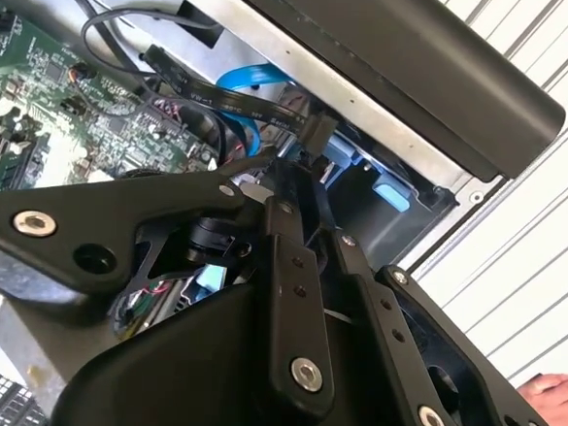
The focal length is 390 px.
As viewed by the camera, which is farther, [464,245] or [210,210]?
[464,245]

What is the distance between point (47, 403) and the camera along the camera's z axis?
6.3 cm

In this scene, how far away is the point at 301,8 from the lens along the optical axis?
4.96 inches

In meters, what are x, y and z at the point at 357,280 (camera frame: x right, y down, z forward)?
(0.019, 0.018, 0.101)

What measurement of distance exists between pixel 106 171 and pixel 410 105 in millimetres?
266

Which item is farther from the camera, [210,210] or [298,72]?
[298,72]

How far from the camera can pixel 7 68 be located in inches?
11.50

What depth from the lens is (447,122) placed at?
0.452 ft

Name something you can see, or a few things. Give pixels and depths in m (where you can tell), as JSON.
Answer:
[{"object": "green motherboard", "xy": [58, 88], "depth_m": 0.295}, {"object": "black flat wire", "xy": [213, 102]}, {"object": "small black plug", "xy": [317, 131], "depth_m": 0.129}]

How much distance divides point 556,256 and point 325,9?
32.0cm

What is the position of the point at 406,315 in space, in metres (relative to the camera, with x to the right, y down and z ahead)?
(0.035, 0.030, 0.111)

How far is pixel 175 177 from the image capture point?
0.10 metres

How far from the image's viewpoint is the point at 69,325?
0.223 ft

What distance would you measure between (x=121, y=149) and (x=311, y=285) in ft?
0.89

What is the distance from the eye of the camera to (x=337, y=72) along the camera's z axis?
0.447ft

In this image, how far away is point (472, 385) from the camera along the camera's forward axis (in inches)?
3.54

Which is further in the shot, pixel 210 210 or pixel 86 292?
pixel 210 210

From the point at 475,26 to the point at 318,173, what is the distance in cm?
18.9
